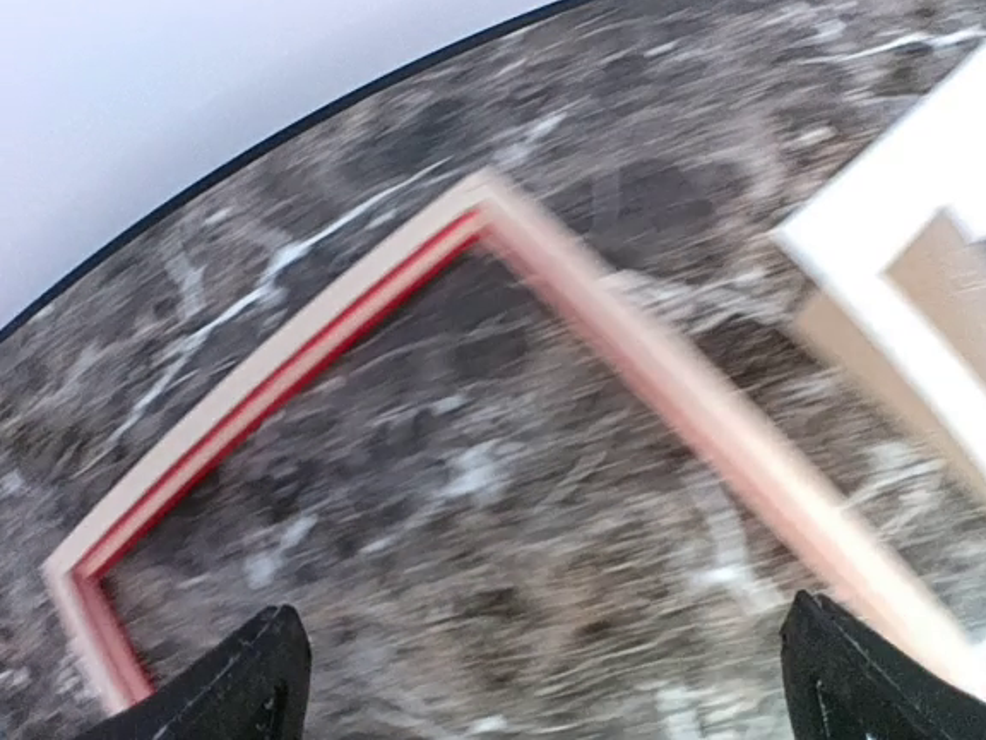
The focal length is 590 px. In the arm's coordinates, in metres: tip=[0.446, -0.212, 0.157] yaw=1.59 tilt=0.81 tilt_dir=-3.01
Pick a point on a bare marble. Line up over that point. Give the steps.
Bare marble: at (507, 559)
Where the gripper would land: (588, 592)
Error right in the picture: about -0.034 m
Error up in the picture: about 0.015 m
Picture right, in the arm's axes = (cos(yaw), sin(yaw)) = (cos(1.59), sin(1.59)) = (-0.019, 1.000)
Picture up, in the arm's axes = (-sin(yaw), cos(yaw)) = (-1.000, -0.019)
Move = error right * picture right + error up * picture up = -0.034 * (-0.019, 1.000) + 0.015 * (-1.000, -0.019) = (-0.014, -0.034) m
Goal = tip + move = (0.446, -0.212) + (-0.014, -0.034) = (0.432, -0.246) m
Length of the move = sqrt((-0.014)^2 + (-0.034)^2) = 0.037 m
Lined up already (within 0.02 m)? 0.037 >= 0.02, so no
